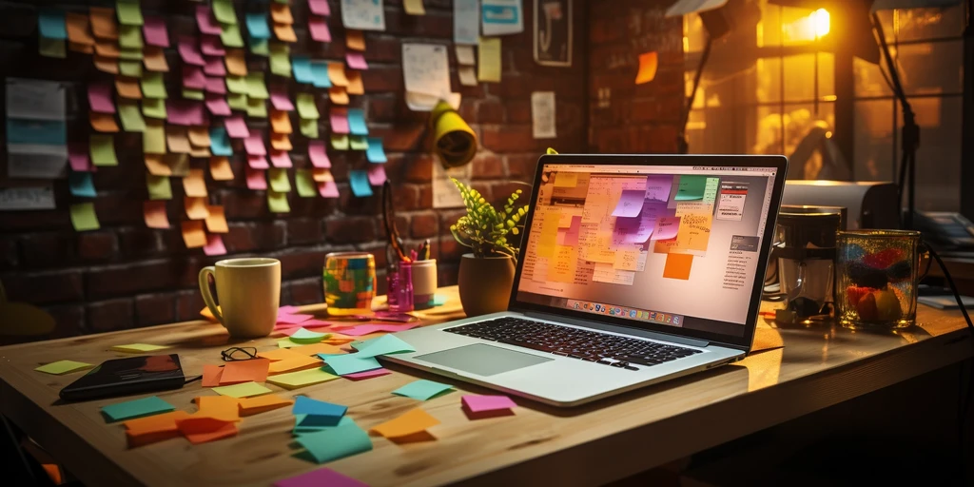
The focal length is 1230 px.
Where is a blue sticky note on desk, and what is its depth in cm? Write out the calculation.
Pixel: (136, 408)
Edges: (103, 413), (174, 406)
Size in pixels = √((174 - 103)² + (413 - 406)²) = 71 px
Real size ≈ 6.4 cm
Distance from the camera = focal length · real size / size in pixels = 1230 · 6.4 / 71 = 110.9 cm
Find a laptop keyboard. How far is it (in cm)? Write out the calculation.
Pixel: (574, 341)
Edges: (443, 330), (700, 352)
Size in pixels = √((700 - 443)² + (352 - 330)²) = 258 px
Real size ≈ 26.1 cm
Distance from the camera = focal length · real size / size in pixels = 1230 · 26.1 / 258 = 124.4 cm
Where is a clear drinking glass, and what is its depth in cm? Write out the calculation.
Pixel: (878, 279)
Edges: (875, 329), (881, 230)
Size in pixels = √((881 - 875)² + (329 - 230)²) = 99 px
Real size ≈ 10.9 cm
Distance from the camera = focal length · real size / size in pixels = 1230 · 10.9 / 99 = 135.4 cm
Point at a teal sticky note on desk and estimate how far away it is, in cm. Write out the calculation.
Pixel: (336, 442)
Edges: (301, 445), (370, 439)
Size in pixels = √((370 - 301)² + (445 - 439)²) = 69 px
Real size ≈ 5.6 cm
Distance from the camera = focal length · real size / size in pixels = 1230 · 5.6 / 69 = 99.8 cm
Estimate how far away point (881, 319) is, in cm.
134.4
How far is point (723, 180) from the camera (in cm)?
128.1
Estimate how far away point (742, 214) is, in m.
1.25
